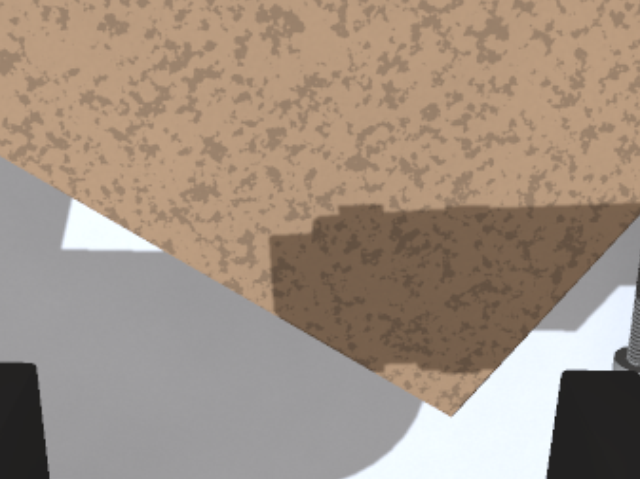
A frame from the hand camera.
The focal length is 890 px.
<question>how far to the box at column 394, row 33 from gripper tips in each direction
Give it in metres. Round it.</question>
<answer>right 0.01 metres, then up 0.04 metres, then forward 0.03 metres</answer>
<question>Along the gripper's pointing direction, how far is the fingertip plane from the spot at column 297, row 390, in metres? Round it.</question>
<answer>about 0.07 metres</answer>
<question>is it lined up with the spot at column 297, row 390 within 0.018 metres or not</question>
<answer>no</answer>
